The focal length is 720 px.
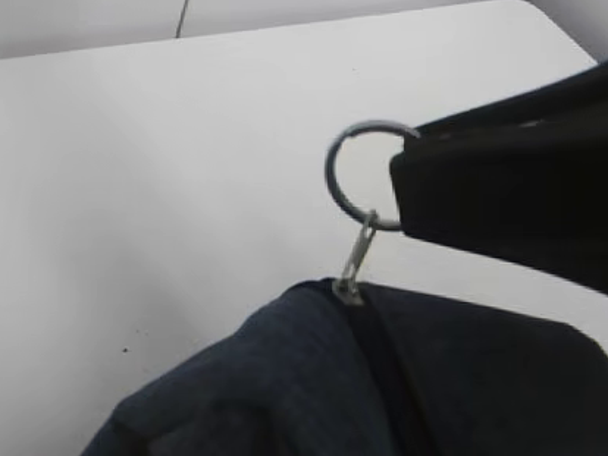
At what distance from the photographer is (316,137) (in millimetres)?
474

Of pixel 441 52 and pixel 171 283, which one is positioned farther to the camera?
pixel 441 52

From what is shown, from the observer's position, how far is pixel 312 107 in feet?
1.61

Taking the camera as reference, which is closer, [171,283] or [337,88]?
[171,283]

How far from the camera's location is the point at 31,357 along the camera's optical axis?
12.49 inches

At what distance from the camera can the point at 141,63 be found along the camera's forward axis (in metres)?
0.46

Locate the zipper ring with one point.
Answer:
[364, 172]

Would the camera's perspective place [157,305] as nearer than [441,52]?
Yes

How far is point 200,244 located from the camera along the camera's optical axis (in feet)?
1.26

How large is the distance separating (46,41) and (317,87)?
17.7 centimetres

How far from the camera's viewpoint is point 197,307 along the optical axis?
0.36 meters

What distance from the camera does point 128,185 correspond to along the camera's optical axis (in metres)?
0.39

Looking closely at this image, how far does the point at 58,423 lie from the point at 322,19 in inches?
15.02

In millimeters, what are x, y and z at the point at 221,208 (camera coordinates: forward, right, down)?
(405, -46, -11)

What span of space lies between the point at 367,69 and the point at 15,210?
286 mm

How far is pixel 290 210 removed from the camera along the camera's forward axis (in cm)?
42.2

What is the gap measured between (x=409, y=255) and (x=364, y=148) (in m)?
0.09

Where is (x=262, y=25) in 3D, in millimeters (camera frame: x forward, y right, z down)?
(534, -30, -149)
